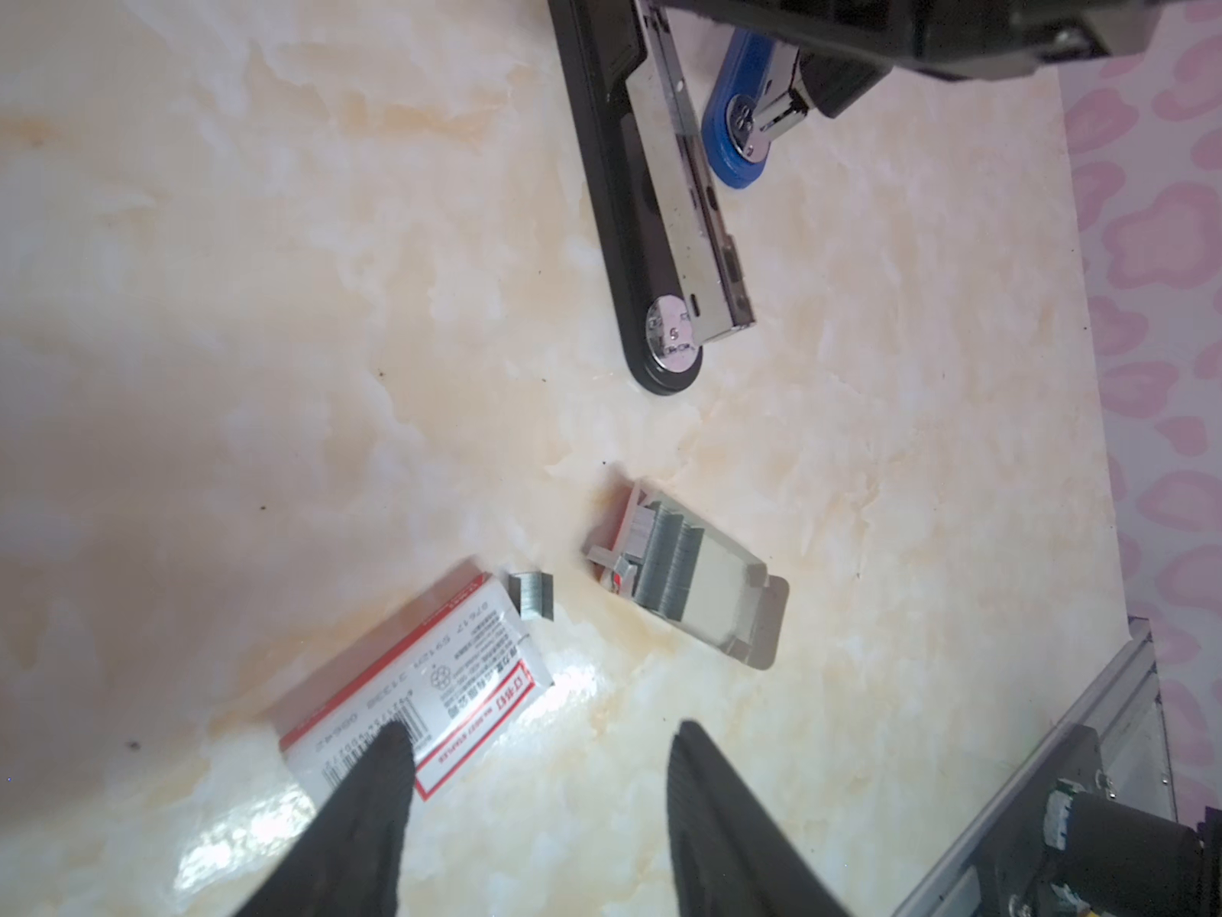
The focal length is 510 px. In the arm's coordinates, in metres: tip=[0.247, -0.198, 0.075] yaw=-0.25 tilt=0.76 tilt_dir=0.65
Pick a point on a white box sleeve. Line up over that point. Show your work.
White box sleeve: pixel (428, 675)
Where the gripper would land: (430, 673)
Error right in the image ≈ 0.000 m
Error up in the image ≈ 0.000 m
Image right, in the arm's axes = (cos(yaw), sin(yaw)) = (cos(-0.25), sin(-0.25)) = (0.969, -0.247)
Image up, in the arm's axes = (-sin(yaw), cos(yaw)) = (0.247, 0.969)
Move = error right × image right + error up × image up = 0.000 × (0.969, -0.247) + 0.000 × (0.247, 0.969) = (0.000, 0.000) m
Goal = tip + move = (0.247, -0.198) + (0.000, 0.000) = (0.247, -0.198) m
Length of the move = √(0.000² + 0.000²) = 0.000 m
Lined up already (within 0.02 m)? 0.000 < 0.02, so yes
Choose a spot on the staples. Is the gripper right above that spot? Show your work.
Staples: pixel (669, 556)
Where the gripper would land: (430, 673)
Error right in the image ≈ 0.096 m
Error up in the image ≈ 0.025 m
Image right, in the arm's axes = (cos(yaw), sin(yaw)) = (cos(-0.25), sin(-0.25)) = (0.969, -0.247)
Image up, in the arm's axes = (-sin(yaw), cos(yaw)) = (0.247, 0.969)
Move = error right × image right + error up × image up = 0.096 × (0.969, -0.247) + 0.025 × (0.247, 0.969) = (0.099, 0.001) m
Goal = tip + move = (0.247, -0.198) + (0.099, 0.001) = (0.346, -0.197) m
Length of the move = √(0.099² + 0.001²) = 0.099 m
Lined up (within 0.02 m)? 0.099 ≥ 0.02, so no
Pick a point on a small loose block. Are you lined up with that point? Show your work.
Small loose block: pixel (531, 594)
Where the gripper would land: (430, 673)
Error right in the image ≈ 0.038 m
Error up in the image ≈ 0.016 m
Image right, in the arm's axes = (cos(yaw), sin(yaw)) = (cos(-0.25), sin(-0.25)) = (0.969, -0.247)
Image up, in the arm's axes = (-sin(yaw), cos(yaw)) = (0.247, 0.969)
Move = error right × image right + error up × image up = 0.038 × (0.969, -0.247) + 0.016 × (0.247, 0.969) = (0.041, 0.006) m
Goal = tip + move = (0.247, -0.198) + (0.041, 0.006) = (0.288, -0.192) m
Length of the move = √(0.041² + 0.006²) = 0.041 m
Lined up (within 0.02 m)? 0.041 ≥ 0.02, so no
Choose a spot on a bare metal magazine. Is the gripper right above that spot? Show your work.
Bare metal magazine: pixel (686, 199)
Where the gripper would land: (430, 673)
Error right in the image ≈ 0.082 m
Error up in the image ≈ 0.143 m
Image right, in the arm's axes = (cos(yaw), sin(yaw)) = (cos(-0.25), sin(-0.25)) = (0.969, -0.247)
Image up, in the arm's axes = (-sin(yaw), cos(yaw)) = (0.247, 0.969)
Move = error right × image right + error up × image up = 0.082 × (0.969, -0.247) + 0.143 × (0.247, 0.969) = (0.115, 0.118) m
Goal = tip + move = (0.247, -0.198) + (0.115, 0.118) = (0.362, -0.080) m
Length of the move = √(0.115² + 0.118²) = 0.165 m
Lined up (within 0.02 m)? 0.165 ≥ 0.02, so no
